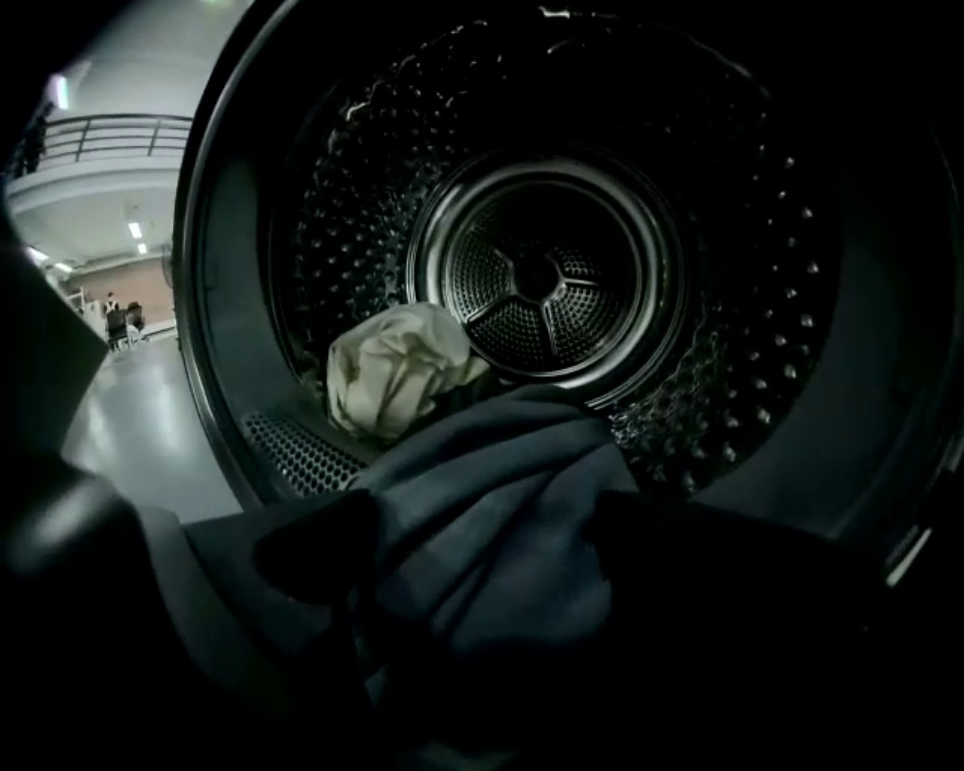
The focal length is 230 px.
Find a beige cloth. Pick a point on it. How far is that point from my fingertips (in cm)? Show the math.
Where the fingertips would meet: pixel (466, 489), depth ≈ 10.7 cm
Beige cloth: pixel (395, 371), depth ≈ 21.4 cm
Ahead = object depth - fingertip depth = 21.4 - 10.7 = 10.7 cm
Right of the fingertips ≈ -7.6 cm
Down from the fingertips ≈ -6.4 cm
Straight-line distance = √(ahead² + right² + down²) = √(10.7² + (-7.6)² + (-6.4)²) = 14.6 cm
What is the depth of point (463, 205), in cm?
42.5
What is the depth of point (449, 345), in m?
0.252
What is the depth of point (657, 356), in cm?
36.7
